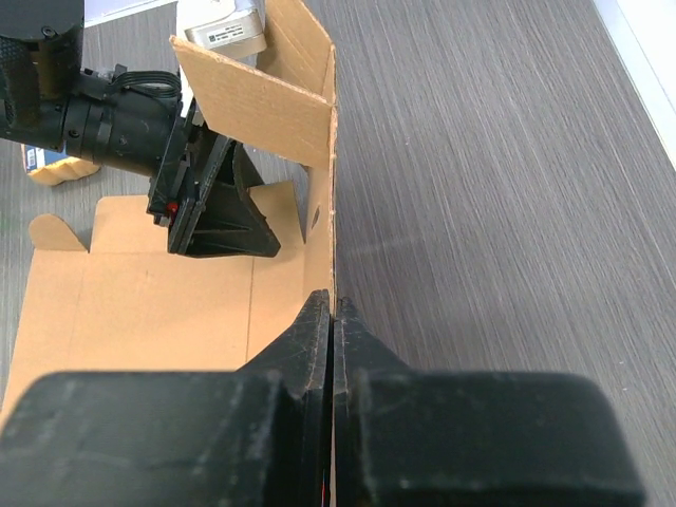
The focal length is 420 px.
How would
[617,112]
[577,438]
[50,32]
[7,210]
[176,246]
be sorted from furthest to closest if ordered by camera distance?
1. [7,210]
2. [617,112]
3. [176,246]
4. [50,32]
5. [577,438]

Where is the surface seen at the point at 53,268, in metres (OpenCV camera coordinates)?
(-0.288, 0.016, 0.412)

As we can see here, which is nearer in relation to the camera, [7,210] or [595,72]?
[595,72]

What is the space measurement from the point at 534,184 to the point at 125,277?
40.3cm

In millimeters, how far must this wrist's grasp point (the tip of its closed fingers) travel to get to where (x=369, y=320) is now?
234

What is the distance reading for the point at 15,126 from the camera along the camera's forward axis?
235 mm

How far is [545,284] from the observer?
1.192 feet

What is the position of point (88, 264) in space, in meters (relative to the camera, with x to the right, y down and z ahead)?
(-0.250, 0.012, 0.409)

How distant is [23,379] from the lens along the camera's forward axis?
0.39m

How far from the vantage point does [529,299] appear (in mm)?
362

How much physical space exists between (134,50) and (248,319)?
0.38 metres

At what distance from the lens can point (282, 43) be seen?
0.21 meters

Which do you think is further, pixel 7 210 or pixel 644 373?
pixel 7 210

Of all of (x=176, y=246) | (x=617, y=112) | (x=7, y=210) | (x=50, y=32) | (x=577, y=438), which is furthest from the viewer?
(x=7, y=210)

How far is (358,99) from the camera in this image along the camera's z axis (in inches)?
17.41

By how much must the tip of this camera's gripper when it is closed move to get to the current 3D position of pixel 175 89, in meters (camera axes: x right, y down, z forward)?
(-0.106, -0.127, 0.124)

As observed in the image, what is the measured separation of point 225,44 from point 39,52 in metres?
0.09

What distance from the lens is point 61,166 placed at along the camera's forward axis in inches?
17.27

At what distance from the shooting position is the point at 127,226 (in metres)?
0.41

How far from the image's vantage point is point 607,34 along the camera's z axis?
1.388 feet

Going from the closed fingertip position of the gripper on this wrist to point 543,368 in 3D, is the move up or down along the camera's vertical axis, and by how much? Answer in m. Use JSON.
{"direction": "down", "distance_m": 0.079}

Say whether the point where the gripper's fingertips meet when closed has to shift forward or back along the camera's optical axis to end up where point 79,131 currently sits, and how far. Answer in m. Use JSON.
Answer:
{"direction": "forward", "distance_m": 0.099}

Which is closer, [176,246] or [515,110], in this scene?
[176,246]

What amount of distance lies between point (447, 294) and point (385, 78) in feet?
0.79

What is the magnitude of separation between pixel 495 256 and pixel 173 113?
0.29 meters

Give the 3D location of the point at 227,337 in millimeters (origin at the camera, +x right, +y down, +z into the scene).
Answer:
(-100, 76, 370)

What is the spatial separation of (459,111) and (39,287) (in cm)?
46.0
